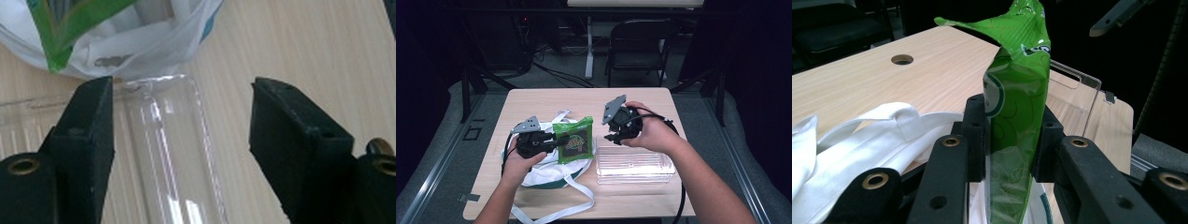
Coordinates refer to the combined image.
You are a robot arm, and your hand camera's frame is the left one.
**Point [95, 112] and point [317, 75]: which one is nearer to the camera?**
point [95, 112]

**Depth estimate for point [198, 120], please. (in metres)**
0.357

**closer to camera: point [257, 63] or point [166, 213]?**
point [166, 213]

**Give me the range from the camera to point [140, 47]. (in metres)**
0.261

